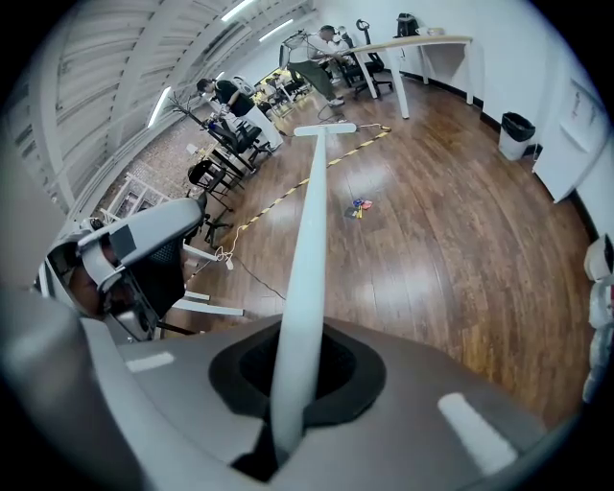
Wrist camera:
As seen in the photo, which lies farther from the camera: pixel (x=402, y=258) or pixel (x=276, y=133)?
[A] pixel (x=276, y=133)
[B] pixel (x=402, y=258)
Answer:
A
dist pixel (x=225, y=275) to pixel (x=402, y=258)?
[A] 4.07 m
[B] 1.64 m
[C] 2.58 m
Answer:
B
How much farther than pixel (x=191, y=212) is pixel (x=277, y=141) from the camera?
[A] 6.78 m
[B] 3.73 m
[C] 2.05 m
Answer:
C
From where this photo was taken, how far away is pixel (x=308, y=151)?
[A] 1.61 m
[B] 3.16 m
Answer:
A
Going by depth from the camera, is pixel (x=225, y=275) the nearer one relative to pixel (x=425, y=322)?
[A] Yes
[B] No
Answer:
B
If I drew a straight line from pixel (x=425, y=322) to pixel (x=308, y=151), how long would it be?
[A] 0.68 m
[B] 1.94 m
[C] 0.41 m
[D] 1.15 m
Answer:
B
